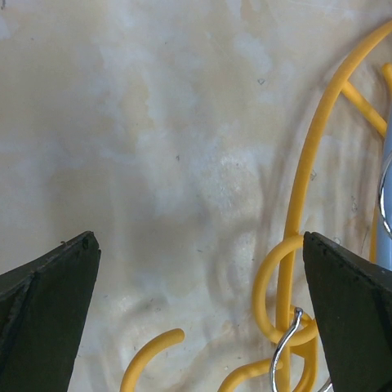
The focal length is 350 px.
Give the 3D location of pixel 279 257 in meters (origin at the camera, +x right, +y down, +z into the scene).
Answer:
(0.042, 0.030, 0.176)

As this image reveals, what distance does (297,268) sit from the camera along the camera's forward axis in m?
0.21

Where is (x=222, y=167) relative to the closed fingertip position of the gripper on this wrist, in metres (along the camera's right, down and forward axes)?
(0.013, -0.035, 0.042)

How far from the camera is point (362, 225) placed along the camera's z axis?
224 millimetres

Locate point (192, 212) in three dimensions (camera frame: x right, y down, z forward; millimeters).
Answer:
(-2, 9, 188)

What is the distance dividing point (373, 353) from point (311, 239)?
5.5 cm

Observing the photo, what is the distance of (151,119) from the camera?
0.18 m

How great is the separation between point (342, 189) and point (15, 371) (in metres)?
0.20

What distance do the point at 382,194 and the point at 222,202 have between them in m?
0.09

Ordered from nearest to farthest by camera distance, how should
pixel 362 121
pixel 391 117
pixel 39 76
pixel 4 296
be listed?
pixel 4 296, pixel 39 76, pixel 391 117, pixel 362 121

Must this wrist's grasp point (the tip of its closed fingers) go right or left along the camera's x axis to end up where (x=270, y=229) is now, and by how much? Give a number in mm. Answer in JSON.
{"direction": "right", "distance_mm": 41}

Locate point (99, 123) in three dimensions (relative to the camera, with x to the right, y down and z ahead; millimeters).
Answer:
(-46, -35, 170)

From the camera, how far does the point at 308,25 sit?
200mm

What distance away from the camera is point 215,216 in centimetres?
19.3

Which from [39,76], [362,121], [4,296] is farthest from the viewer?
[362,121]

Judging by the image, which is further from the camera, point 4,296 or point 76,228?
point 76,228

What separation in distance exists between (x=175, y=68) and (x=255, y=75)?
0.04 metres

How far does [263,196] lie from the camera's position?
201 millimetres

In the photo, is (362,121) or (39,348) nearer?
(39,348)

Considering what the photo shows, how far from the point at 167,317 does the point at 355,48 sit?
0.607ft

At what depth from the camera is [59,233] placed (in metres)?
0.17

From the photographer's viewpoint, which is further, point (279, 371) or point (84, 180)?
point (279, 371)

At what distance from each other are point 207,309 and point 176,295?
2.1 cm

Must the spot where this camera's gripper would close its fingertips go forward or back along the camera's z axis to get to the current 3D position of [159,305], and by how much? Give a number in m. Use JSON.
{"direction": "forward", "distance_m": 0.038}

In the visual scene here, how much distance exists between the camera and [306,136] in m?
0.20

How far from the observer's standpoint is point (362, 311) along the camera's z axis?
0.307 feet

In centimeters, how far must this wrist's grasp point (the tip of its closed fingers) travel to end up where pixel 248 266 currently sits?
6.3
